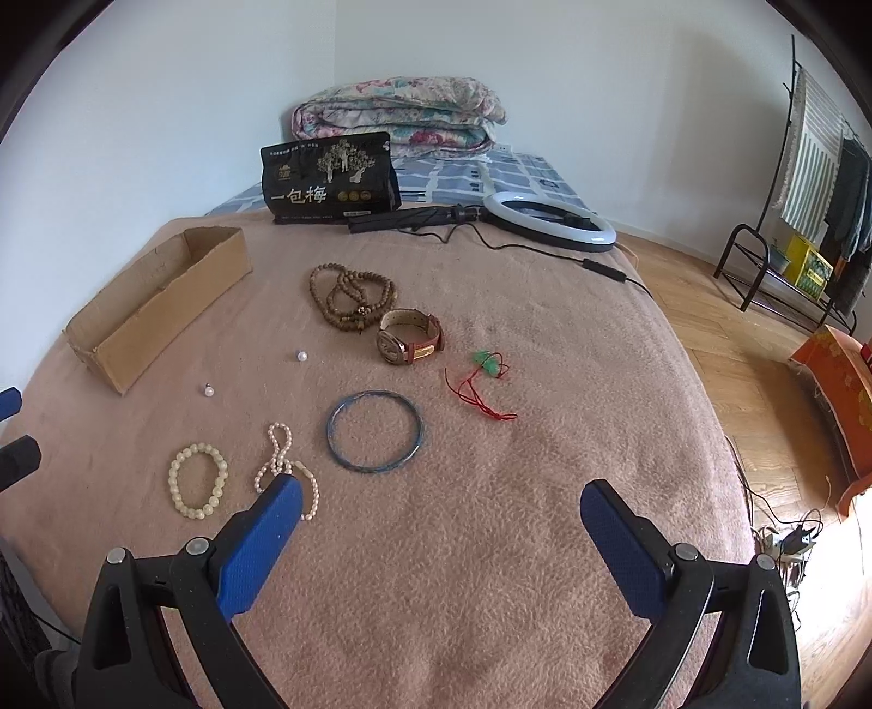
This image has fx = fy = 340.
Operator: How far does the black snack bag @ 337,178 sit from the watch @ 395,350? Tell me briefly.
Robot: Straight line: 14.3 inches.
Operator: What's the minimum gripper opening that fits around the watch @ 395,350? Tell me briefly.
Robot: The watch @ 395,350: about 2.3 inches.
